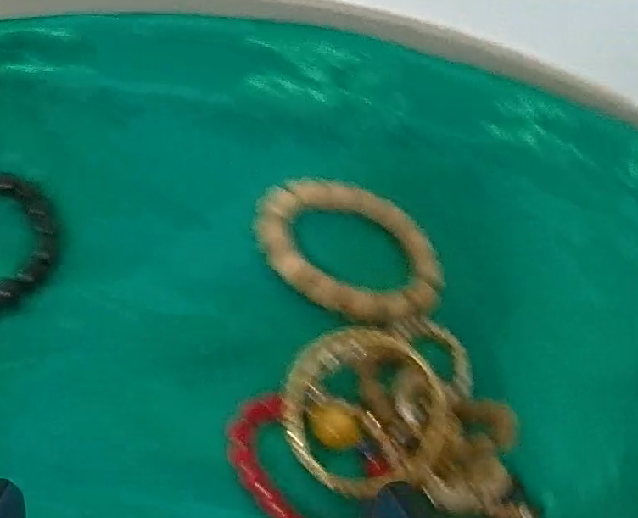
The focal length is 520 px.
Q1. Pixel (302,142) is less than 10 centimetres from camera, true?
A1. no

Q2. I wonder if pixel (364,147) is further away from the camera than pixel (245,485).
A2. yes

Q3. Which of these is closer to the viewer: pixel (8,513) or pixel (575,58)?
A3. pixel (8,513)

